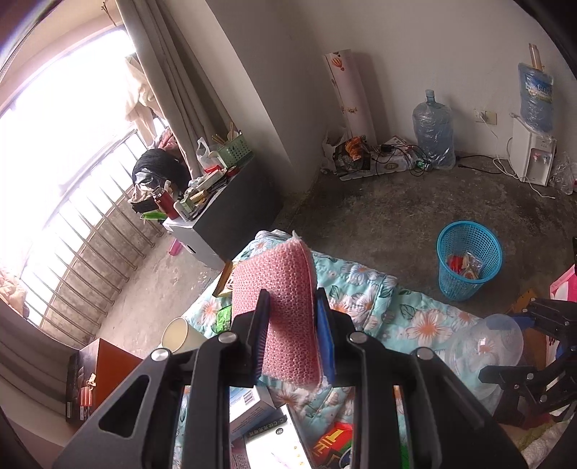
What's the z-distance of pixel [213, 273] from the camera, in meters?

1.284

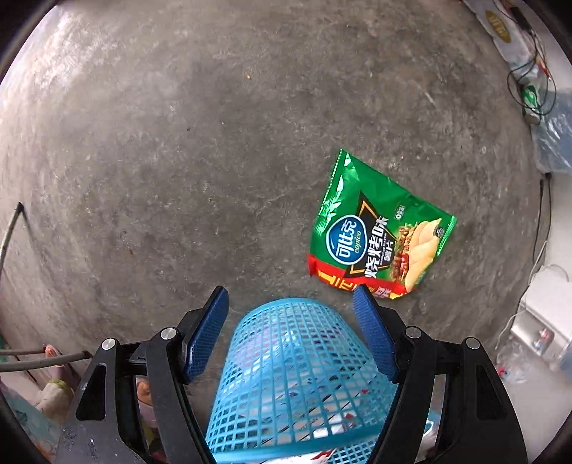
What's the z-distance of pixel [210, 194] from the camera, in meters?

0.206

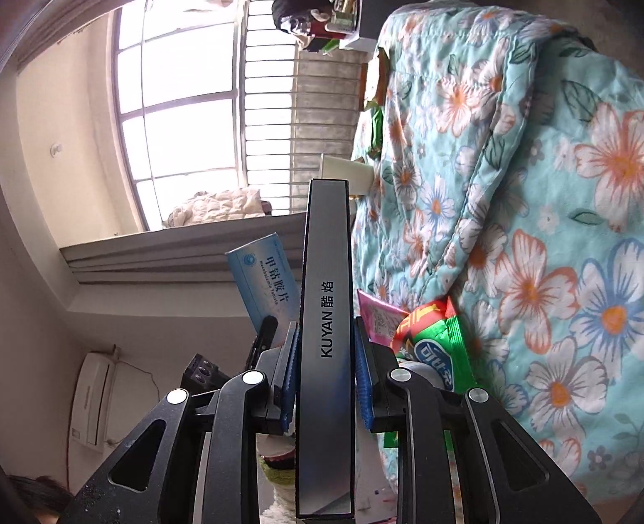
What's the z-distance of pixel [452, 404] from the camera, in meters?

0.064

